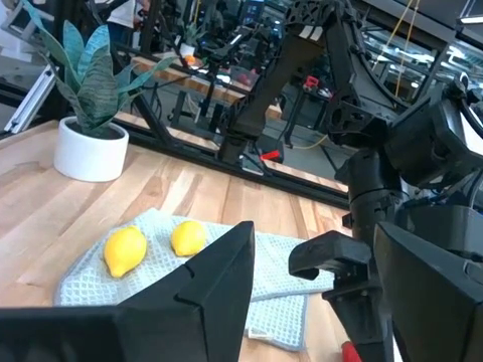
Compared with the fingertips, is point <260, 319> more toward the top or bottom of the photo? Bottom
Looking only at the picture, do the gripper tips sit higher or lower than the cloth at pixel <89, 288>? Higher
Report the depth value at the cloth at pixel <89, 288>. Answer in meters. Roughly 0.337 m
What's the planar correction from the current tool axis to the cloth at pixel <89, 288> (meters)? 0.221 m left / 0.167 m down
